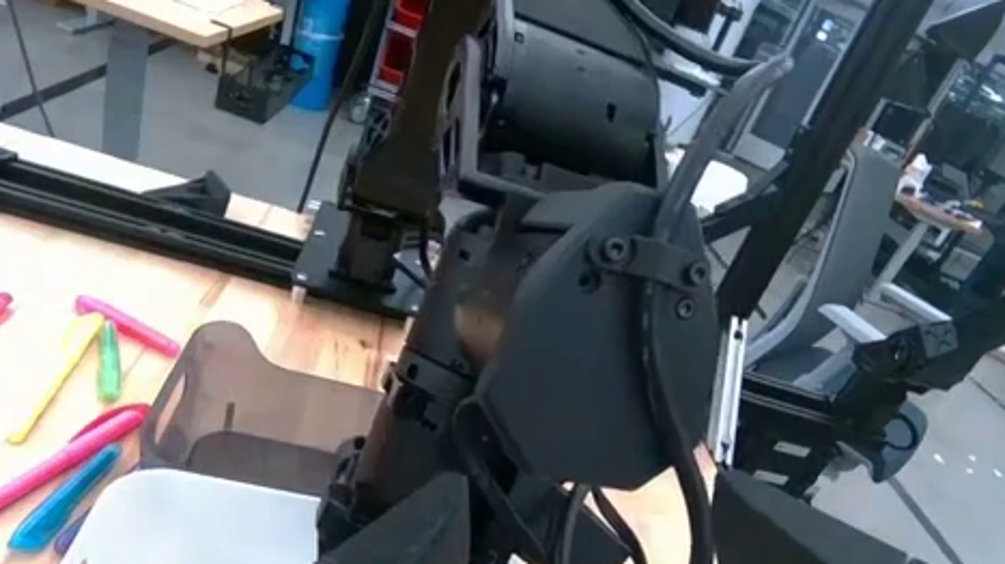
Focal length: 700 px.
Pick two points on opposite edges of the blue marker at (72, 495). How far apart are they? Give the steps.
Physical span ≈ 8.1 cm
Edge pixels: (18, 550), (120, 448)
Span in the image = √((120 − 18)² + (550 − 448)²) = 144 px
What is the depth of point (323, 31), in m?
3.62
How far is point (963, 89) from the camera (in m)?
4.60
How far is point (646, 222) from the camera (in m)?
0.17
